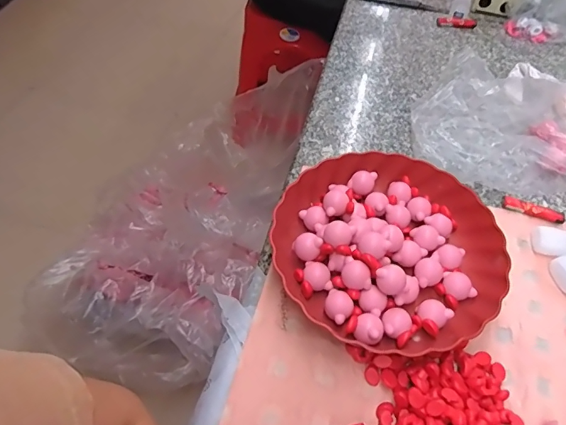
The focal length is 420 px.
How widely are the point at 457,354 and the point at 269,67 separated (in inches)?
43.85

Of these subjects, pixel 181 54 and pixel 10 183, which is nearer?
pixel 10 183

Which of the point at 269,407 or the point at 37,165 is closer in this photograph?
the point at 269,407

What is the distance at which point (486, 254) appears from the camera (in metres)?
0.437

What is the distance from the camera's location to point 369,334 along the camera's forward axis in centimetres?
37.7

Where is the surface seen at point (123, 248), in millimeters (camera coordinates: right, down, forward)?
(-388, 88, 1054)

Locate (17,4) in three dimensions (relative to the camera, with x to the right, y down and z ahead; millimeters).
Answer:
(-1411, -1115, 2348)

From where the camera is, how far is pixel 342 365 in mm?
394

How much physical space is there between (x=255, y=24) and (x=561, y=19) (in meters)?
0.810

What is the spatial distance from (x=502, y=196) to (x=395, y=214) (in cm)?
16.6

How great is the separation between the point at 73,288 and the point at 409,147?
0.799 metres

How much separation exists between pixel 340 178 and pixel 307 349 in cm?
20.5

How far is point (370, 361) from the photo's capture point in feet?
1.276

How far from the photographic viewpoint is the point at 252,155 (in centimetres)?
114.6

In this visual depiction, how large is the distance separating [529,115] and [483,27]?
0.939 feet

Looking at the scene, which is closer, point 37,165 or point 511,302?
point 511,302

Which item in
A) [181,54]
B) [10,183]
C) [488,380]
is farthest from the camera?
[181,54]

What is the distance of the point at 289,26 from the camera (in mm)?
1230

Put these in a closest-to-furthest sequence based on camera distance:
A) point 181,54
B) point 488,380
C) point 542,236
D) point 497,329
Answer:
point 488,380, point 497,329, point 542,236, point 181,54

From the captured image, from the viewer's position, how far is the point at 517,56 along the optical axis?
28.70 inches

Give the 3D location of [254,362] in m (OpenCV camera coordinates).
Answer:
(-0.026, 0.141, 0.394)

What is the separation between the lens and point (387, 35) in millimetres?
755

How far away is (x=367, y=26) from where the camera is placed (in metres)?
0.766
